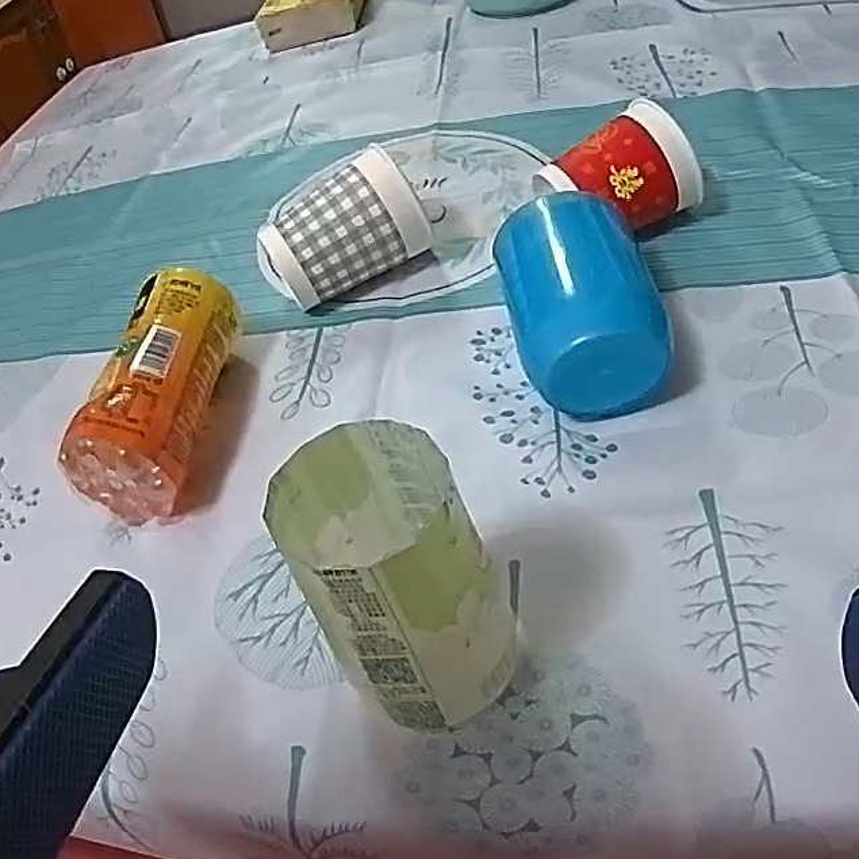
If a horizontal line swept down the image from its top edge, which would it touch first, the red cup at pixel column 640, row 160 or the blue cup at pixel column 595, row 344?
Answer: The red cup.
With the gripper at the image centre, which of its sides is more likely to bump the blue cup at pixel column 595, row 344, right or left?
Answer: Right.
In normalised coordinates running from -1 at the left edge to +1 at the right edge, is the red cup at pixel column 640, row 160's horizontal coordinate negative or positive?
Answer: Positive.
